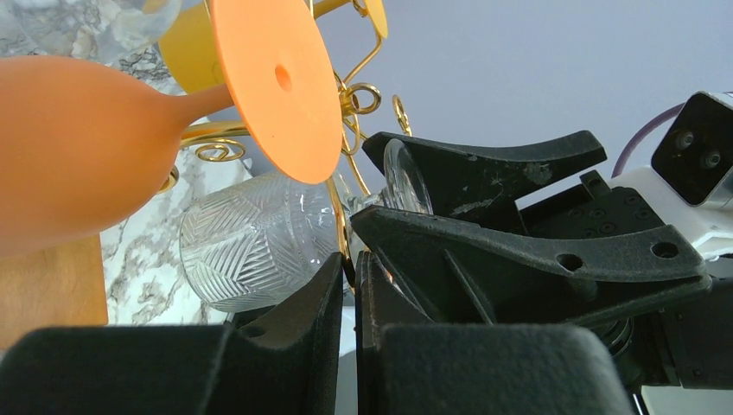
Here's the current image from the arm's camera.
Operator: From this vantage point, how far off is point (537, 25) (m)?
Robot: 0.497 meters, roughly.
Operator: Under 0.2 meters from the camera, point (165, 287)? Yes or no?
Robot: No
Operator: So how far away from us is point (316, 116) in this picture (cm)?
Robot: It's about 13.6 centimeters away.
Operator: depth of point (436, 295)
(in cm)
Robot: Estimated at 16.0 centimeters.
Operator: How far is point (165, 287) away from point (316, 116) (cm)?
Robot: Somewhere around 41.2 centimeters.
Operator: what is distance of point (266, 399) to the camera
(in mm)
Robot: Roughly 42 millimeters from the viewpoint.
